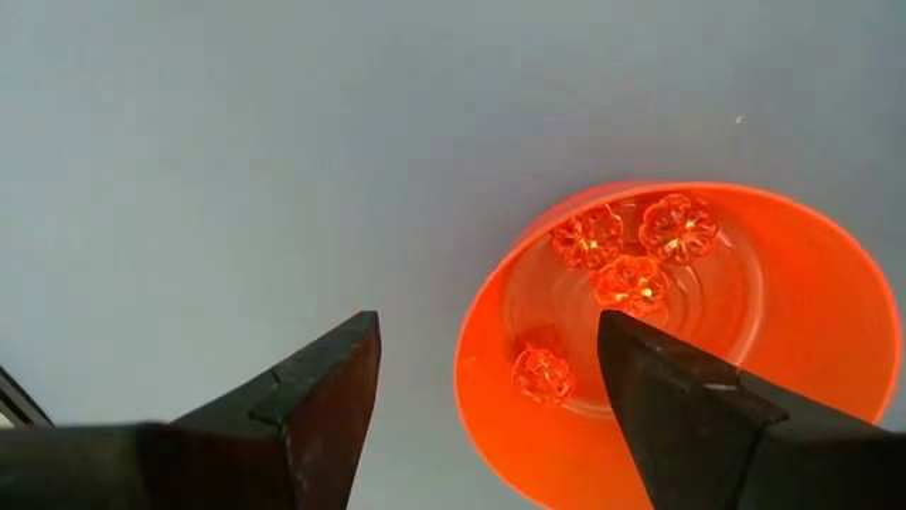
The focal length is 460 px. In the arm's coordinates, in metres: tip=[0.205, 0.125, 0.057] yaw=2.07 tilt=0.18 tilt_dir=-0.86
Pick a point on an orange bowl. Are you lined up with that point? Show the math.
Orange bowl: pixel (784, 305)
Going straight down, the gripper lands at: (511, 235)
Gap right in the picture ≈ 0.090 m
Gap up in the picture ≈ -0.014 m
Picture right, in the arm's axes = (cos(yaw), sin(yaw)) = (cos(2.07), sin(2.07)) = (-0.479, 0.878)
Picture up, in the arm's axes = (-sin(yaw), cos(yaw)) = (-0.878, -0.479)
Move = gap right × picture right + gap up × picture up = 0.090 × (-0.479, 0.878) + (-0.014) × (-0.878, -0.479) = (-0.031, 0.086) m
Target = tip + move = (0.205, 0.125) + (-0.031, 0.086) = (0.174, 0.211) m
Distance to move = √((-0.031)² + 0.086²) = 0.091 m
Lined up (within 0.02 m)? 0.091 ≥ 0.02, so no
